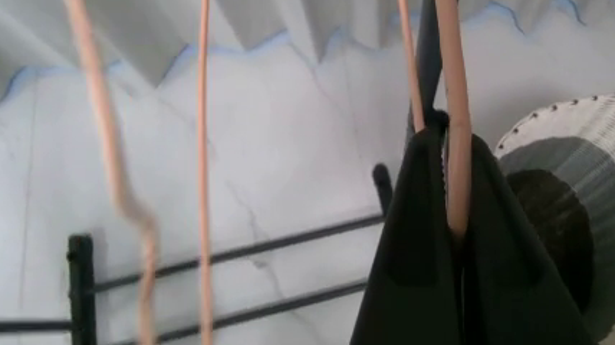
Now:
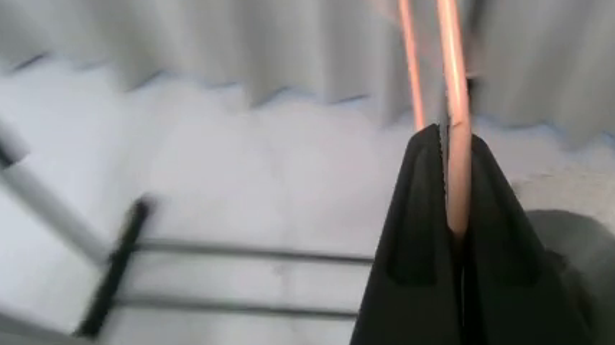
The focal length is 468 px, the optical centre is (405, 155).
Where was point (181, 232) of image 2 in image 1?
[136, 255]
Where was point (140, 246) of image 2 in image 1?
[99, 287]
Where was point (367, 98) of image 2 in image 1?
[287, 32]
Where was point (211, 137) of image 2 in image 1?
[123, 134]
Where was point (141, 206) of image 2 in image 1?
[81, 241]
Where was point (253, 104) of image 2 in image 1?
[155, 79]
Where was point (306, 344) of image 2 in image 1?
[313, 329]
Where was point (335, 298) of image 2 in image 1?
[326, 273]
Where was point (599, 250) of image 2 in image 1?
[588, 163]
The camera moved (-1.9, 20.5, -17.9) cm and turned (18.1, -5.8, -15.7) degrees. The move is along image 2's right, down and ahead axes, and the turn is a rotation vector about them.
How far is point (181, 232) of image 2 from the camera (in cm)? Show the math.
Same point in image 1: (136, 255)
Lens distortion: small
Without the rotation = (136, 255) rotated by (-18.1, 5.8, 15.7) degrees = (135, 335)
Parallax in y = 335 - 232 = 103 px
Pixels from centre = 335 - 155 = 180 px
Depth = (focal length · move down - pixels from centre · move ahead) / parallax = (468 · 20.5 - 180 · (-17.9)) / 103 = (9594 - (-3222)) / 103 = 12816 / 103 = 124.4 cm
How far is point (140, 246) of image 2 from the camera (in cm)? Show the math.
Same point in image 1: (99, 287)
Lens distortion: small
Without the rotation = (99, 287) rotated by (-18.1, 5.8, 15.7) degrees = (86, 358)
Parallax in y = 358 - 246 = 112 px
Pixels from centre = 358 - 155 = 203 px
Depth = (focal length · move down - pixels from centre · move ahead) / parallax = (468 · 20.5 - 203 · (-17.9)) / 112 = (9594 - (-3633.7)) / 112 = 13227.7 / 112 = 118.1 cm
